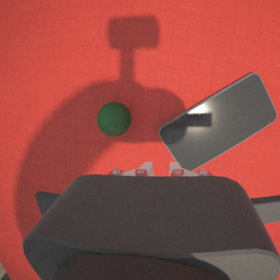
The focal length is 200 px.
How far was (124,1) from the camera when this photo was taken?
19.9 cm

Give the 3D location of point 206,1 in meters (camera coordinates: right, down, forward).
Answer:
(0.074, -0.167, 0.183)

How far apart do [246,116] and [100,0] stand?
0.773 feet

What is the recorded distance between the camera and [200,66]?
208 mm

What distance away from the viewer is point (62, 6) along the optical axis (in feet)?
0.70

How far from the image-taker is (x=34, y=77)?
0.25m

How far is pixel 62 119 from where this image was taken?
255mm

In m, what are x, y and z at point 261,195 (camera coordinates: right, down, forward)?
(0.173, 0.085, 0.239)

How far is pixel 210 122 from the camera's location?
0.22 m

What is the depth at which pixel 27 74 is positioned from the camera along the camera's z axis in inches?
9.72

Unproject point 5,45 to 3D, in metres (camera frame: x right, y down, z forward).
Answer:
(-0.226, -0.143, 0.242)

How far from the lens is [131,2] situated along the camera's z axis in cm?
19.9

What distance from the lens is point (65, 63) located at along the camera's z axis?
0.23 metres
